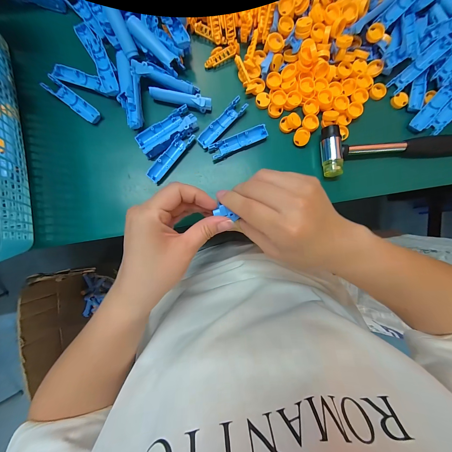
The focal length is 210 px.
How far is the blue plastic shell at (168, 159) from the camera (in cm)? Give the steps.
Opposite edges: (193, 134), (153, 182)
Actual span ~ 8.0 cm
Span in the image = sqrt((193 - 153)**2 + (182 - 134)**2) = 62 px
Distance = focal length * actual span / span in the image = 210 * 8.0 / 62 = 27.1 cm
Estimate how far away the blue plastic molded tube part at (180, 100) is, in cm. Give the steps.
Opposite edges: (148, 90), (211, 106)
Actual span ~ 8.3 cm
Span in the image = sqrt((211 - 148)**2 + (106 - 90)**2) = 65 px
Distance = focal length * actual span / span in the image = 210 * 8.3 / 65 = 26.8 cm
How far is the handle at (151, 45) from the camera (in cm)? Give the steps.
Opposite edges: (129, 16), (182, 66)
Actual span ~ 9.0 cm
Span in the image = sqrt((182 - 129)**2 + (66 - 16)**2) = 73 px
Distance = focal length * actual span / span in the image = 210 * 9.0 / 73 = 25.9 cm
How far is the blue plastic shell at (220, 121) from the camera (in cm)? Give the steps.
Opposite edges: (246, 103), (201, 147)
Actual span ~ 8.1 cm
Span in the image = sqrt((246 - 201)**2 + (147 - 103)**2) = 63 px
Distance = focal length * actual span / span in the image = 210 * 8.1 / 63 = 27.0 cm
